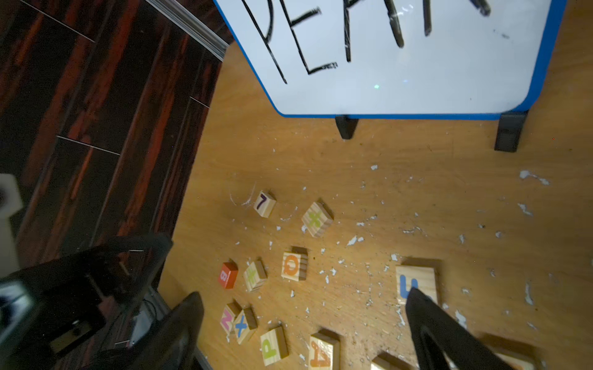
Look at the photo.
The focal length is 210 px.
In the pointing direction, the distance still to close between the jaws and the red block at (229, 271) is 17.6cm.
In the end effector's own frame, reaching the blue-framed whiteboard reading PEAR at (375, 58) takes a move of 7.4cm to the right, 10.0cm up and 16.6cm forward.
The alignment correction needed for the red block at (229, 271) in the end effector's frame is 10.9cm to the left and 17.8cm down.
